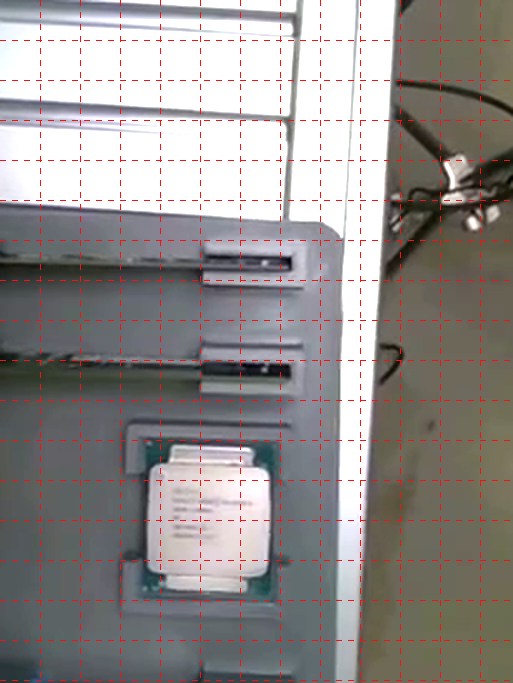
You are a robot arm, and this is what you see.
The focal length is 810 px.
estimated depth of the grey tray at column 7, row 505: 29.7cm
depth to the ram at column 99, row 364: 28.6cm
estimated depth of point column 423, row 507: 120.2cm
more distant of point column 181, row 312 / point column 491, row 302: point column 491, row 302
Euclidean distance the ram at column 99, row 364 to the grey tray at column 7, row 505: 6.3cm
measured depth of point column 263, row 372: 27.5cm
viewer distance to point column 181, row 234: 29.1cm
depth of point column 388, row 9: 29.3cm
